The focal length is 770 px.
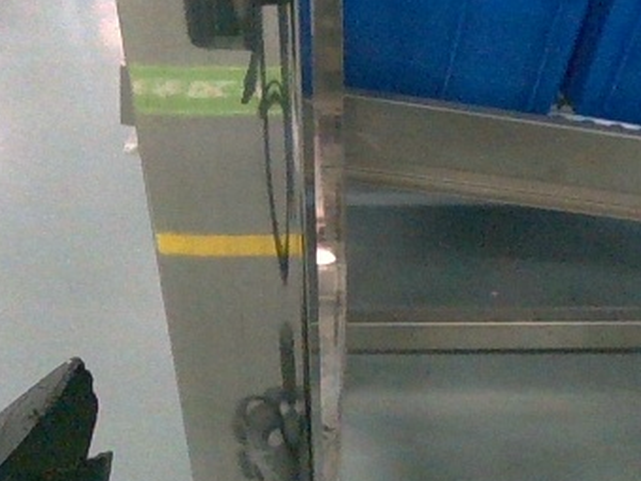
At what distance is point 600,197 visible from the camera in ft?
2.871

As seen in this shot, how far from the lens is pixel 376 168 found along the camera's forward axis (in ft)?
2.845

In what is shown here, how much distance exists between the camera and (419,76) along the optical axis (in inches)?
33.36

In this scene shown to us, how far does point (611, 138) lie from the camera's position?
830 millimetres

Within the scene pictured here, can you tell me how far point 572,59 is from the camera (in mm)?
874

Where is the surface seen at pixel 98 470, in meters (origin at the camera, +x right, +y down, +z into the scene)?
(-0.029, 0.030, 0.102)

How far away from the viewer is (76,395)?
0.096 meters

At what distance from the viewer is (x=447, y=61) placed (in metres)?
0.835

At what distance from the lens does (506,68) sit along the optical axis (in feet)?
2.755

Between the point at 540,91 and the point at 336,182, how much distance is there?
286 millimetres

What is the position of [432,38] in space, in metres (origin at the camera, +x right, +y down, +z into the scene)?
(0.122, -0.221, 0.822)

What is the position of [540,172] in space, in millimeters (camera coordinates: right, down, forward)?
(250, -78, 857)

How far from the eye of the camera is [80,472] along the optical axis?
3.75 inches
